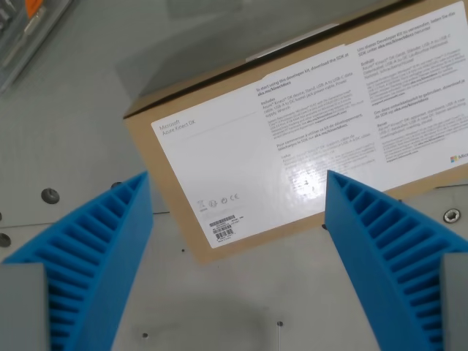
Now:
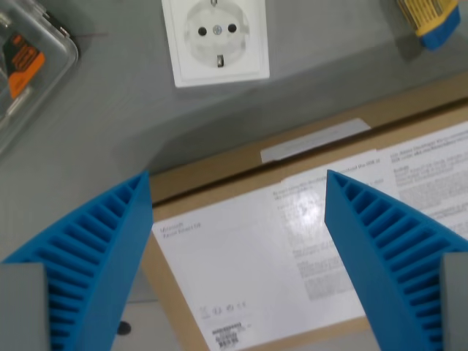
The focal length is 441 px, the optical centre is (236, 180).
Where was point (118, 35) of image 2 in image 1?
out of view
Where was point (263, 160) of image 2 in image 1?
[247, 60]
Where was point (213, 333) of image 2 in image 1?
[210, 225]
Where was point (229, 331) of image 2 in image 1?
[224, 223]
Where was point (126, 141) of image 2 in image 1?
[128, 59]
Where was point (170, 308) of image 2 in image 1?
[172, 202]
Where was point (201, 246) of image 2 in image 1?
[196, 142]
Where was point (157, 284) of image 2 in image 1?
[160, 179]
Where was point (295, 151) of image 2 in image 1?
[273, 49]
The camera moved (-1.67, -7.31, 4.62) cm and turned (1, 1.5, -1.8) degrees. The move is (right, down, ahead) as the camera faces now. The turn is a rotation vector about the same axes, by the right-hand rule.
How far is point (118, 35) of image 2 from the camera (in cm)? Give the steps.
Match in image 1: out of view, so can't triangulate
Depth ≈ 31.5 cm
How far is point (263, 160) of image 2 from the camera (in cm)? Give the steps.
Match in image 1: (247, 60)
Lens distortion: small
With the camera's turn undone = (247, 60) rotated by (-1, -1.5, 1.8) degrees = (239, 68)
Disparity in y = 68 − 160 = -92 px
Pixels from centre = 68 − 180 = -112 px
Depth = (focal length × move down − pixels from centre × move ahead) ÷ disparity = (441 × (-7.31) − (-112) × 4.62) ÷ (-92) = (-3223.71 − (-517.44)) ÷ (-92) = -2706.27 ÷ (-92) = 29.4 cm
